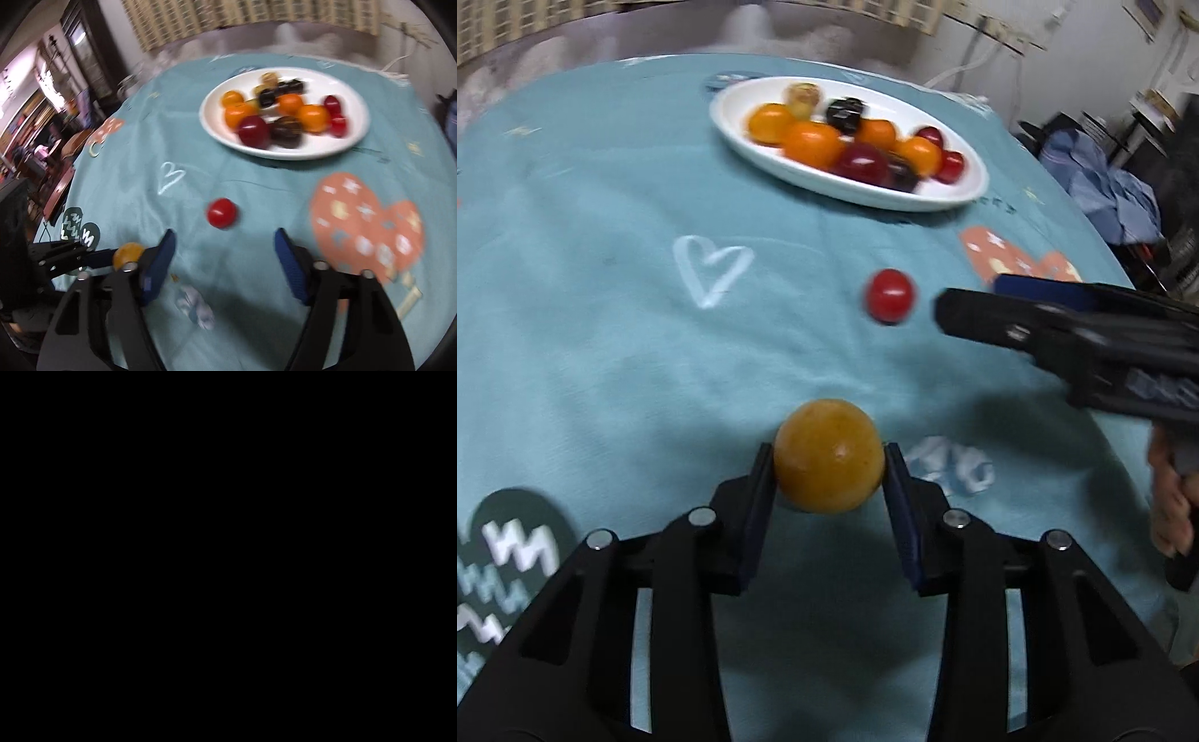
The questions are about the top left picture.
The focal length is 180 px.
> What's the distance from my viewpoint to the big salmon heart @ (368, 223)?
129 mm
> How far does the red cherry tomato @ (221, 212) sit from the surface at (105, 69)?
1607 mm
> If I'm looking through this camera, how far away is the white oval plate @ (353, 118)?
184 mm
> Distance of the red cherry tomato @ (221, 212) from the lens?
165 mm
> the camera and the surface at (249, 317) less than 200 mm apart?
yes
